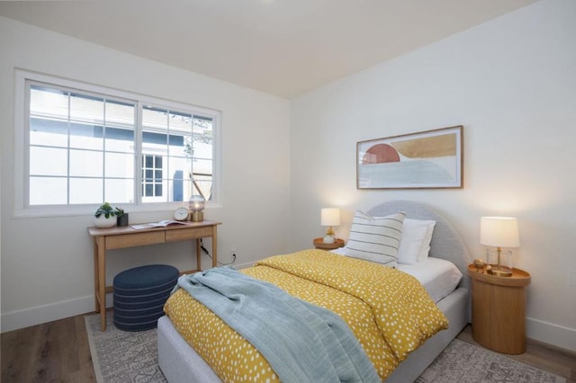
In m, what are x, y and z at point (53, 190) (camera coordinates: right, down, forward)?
(-2.27, -0.01, 2.54)

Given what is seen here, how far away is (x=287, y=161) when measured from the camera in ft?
13.9

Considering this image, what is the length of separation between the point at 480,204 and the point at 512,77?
108 cm

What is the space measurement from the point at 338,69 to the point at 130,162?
266cm

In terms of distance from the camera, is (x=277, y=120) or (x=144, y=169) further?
(x=277, y=120)

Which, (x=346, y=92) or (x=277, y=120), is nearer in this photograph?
(x=346, y=92)

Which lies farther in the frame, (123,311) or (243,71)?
(243,71)

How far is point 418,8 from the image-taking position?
2.12 metres

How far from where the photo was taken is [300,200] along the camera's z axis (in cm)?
407

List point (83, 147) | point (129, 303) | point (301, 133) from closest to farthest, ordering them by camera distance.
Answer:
point (129, 303) < point (83, 147) < point (301, 133)

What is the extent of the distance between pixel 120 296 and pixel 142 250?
703 mm

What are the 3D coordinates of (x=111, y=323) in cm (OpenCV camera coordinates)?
(-161, 120, 240)

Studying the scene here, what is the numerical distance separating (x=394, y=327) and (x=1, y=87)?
351cm

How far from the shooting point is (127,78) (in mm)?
2818

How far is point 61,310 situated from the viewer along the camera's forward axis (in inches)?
97.5

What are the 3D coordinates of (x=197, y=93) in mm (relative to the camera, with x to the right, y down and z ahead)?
(-1135, -1226, 3307)

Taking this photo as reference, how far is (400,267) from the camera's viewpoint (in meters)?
2.23

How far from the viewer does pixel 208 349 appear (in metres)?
1.26

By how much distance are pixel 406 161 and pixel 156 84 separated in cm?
292

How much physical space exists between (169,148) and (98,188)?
2.82ft

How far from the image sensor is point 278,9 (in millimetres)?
2141

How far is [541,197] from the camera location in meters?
2.05

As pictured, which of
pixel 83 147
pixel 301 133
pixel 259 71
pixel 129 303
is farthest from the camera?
pixel 301 133
